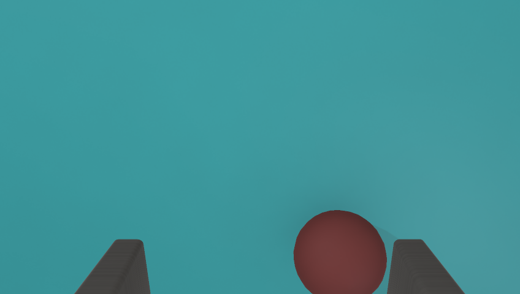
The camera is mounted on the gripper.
The arm brings its fingertips to the surface at <27, 171> by translating the gripper 10.8 cm to the left, 0.6 cm up and 5.9 cm forward.
The axial distance from the jaws to the ball at <340, 254> is 2.8 cm.
The along-axis distance from the fingertips to the surface at <204, 207> works out to 6.2 cm.
